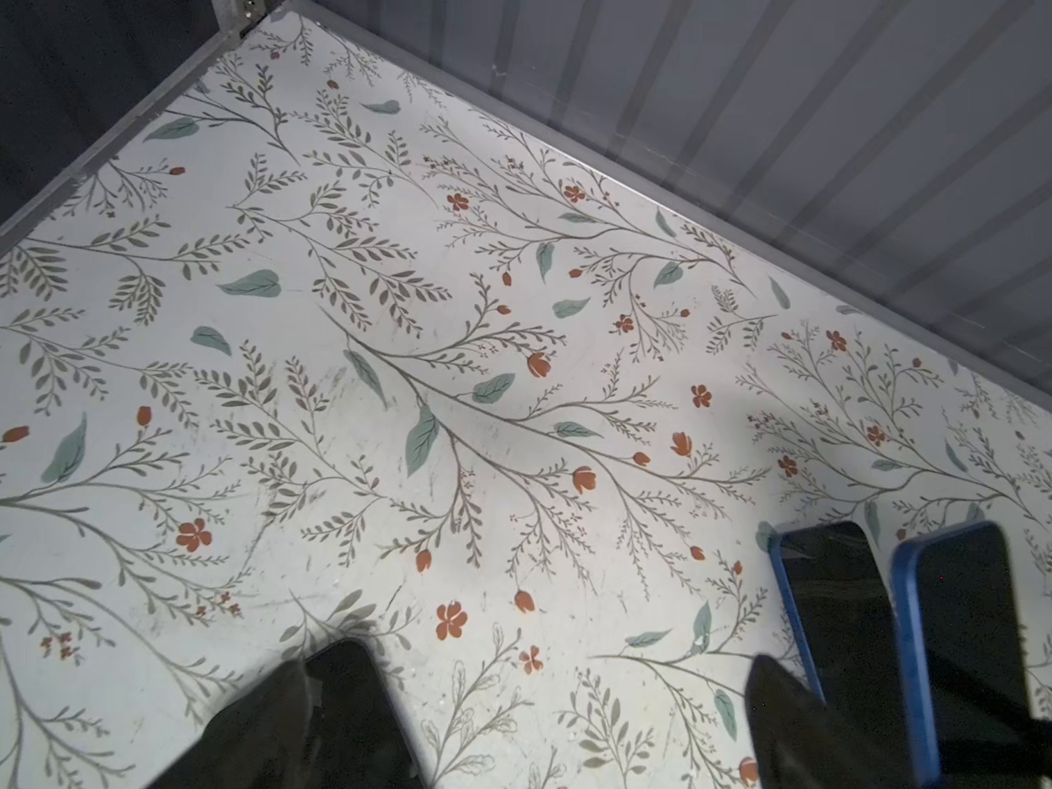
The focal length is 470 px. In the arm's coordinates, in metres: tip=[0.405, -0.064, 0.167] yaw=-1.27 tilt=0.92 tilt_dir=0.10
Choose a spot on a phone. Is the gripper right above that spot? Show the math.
Phone: at (836, 599)
Spot straight below the gripper: (444, 658)
Gap right in the image ≈ 0.233 m
Gap up in the image ≈ 0.027 m
Image right, in the arm's axes = (cos(yaw), sin(yaw)) = (cos(-1.27), sin(-1.27)) = (0.296, -0.955)
Image up, in the arm's axes = (-sin(yaw), cos(yaw)) = (0.955, 0.296)
Move = gap right × image right + gap up × image up = 0.233 × (0.296, -0.955) + 0.027 × (0.955, 0.296) = (0.095, -0.215) m
Goal = tip + move = (0.405, -0.064) + (0.095, -0.215) = (0.500, -0.279) m
Distance to move = √(0.095² + (-0.215)²) = 0.235 m
Lined up (within 0.02 m)? 0.235 ≥ 0.02, so no
